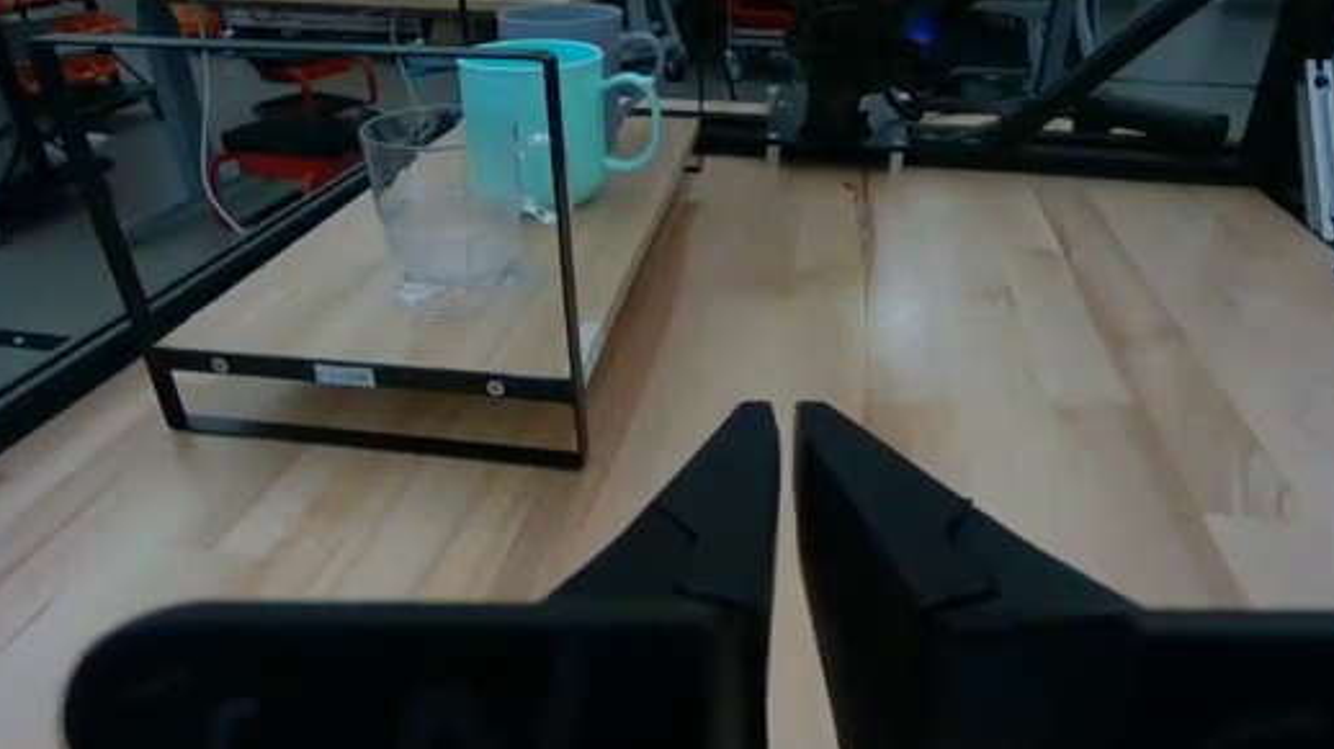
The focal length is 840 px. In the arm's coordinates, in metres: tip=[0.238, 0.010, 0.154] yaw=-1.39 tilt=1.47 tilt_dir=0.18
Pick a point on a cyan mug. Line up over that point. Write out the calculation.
Cyan mug: at (503, 104)
Spot straight below the gripper: below the image
Gap right in the image ~ -0.131 m
Gap up in the image ~ 0.383 m
Image right, in the arm's axes = (cos(yaw), sin(yaw)) = (cos(-1.39), sin(-1.39)) = (0.180, -0.984)
Image up, in the arm's axes = (-sin(yaw), cos(yaw)) = (0.984, 0.180)
Move = gap right * image right + gap up * image up = -0.131 * (0.180, -0.984) + 0.383 * (0.984, 0.180) = (0.353, 0.198) m
Target = tip + move = (0.238, 0.010) + (0.353, 0.198) = (0.591, 0.208) m
Distance to move = sqrt(0.353**2 + 0.198**2) = 0.405 m
Lined up before moving (within 0.02 m)? 0.405 >= 0.02, so no
